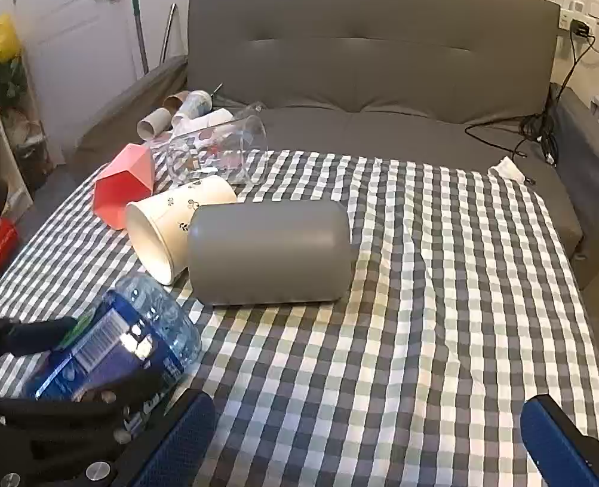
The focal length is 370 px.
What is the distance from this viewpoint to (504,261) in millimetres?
279

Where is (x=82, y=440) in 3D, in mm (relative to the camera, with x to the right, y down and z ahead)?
(-83, 66, 103)

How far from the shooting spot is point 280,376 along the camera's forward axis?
221 mm

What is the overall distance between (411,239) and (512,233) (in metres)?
0.104

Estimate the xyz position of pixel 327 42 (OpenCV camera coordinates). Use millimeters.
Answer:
(57, -606, 995)

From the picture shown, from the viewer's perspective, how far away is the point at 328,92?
106.8cm

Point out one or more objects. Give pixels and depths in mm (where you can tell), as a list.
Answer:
- clear plastic cup (217,149)
- pink faceted cup (124,184): 336 mm
- white paper cup (173,230): 259 mm
- grey cup (269,253): 226 mm
- checked cloth (429,334): 225 mm
- grey sofa (369,53): 975 mm

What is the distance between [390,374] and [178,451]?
16.2cm

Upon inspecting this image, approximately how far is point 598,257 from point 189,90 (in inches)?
51.81

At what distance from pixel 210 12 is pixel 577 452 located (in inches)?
52.46

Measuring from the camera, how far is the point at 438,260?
0.284m

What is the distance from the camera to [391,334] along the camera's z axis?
0.771 feet

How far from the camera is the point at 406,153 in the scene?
83.8 centimetres

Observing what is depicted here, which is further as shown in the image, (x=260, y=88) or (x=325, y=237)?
(x=260, y=88)

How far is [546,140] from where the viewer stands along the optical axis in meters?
0.833

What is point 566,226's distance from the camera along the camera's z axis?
0.628m

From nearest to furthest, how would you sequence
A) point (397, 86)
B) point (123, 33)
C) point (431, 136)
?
point (431, 136) < point (397, 86) < point (123, 33)

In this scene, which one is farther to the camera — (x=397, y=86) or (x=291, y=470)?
(x=397, y=86)
